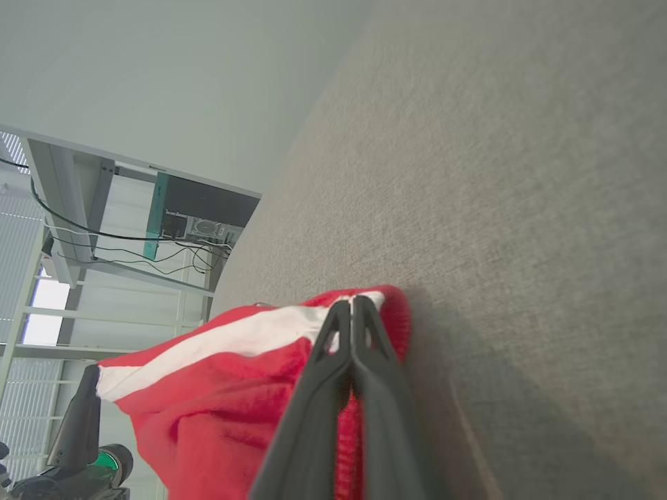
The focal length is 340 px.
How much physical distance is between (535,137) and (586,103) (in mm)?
16

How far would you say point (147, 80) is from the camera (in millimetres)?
546

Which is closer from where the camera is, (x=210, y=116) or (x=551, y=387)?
(x=551, y=387)

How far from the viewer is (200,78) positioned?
553 millimetres

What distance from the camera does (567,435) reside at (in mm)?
81

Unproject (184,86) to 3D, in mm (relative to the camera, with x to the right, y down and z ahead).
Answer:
(-243, -268, 561)

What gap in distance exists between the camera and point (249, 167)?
729 millimetres

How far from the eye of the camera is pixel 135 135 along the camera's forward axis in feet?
2.07

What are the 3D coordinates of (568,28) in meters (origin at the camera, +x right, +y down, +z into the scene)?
(0.075, -0.071, 0.103)

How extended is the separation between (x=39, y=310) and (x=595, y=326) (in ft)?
6.83

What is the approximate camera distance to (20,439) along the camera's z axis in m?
1.51

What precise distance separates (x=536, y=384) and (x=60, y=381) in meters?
1.98

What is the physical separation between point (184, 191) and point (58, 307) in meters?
1.05

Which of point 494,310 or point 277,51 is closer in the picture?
point 494,310

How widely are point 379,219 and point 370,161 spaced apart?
0.04 metres

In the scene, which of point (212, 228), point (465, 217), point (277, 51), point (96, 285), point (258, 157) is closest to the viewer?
point (465, 217)

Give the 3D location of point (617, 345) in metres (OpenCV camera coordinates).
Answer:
(0.066, 0.022, 0.075)

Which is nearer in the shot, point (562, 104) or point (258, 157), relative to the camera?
point (562, 104)

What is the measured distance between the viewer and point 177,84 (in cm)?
55.8

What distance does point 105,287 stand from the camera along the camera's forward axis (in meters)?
1.70

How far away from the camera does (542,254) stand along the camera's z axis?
0.314 ft

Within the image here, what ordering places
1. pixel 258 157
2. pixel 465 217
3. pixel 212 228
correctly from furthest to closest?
pixel 212 228, pixel 258 157, pixel 465 217

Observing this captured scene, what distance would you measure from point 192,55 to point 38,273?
1.64 meters
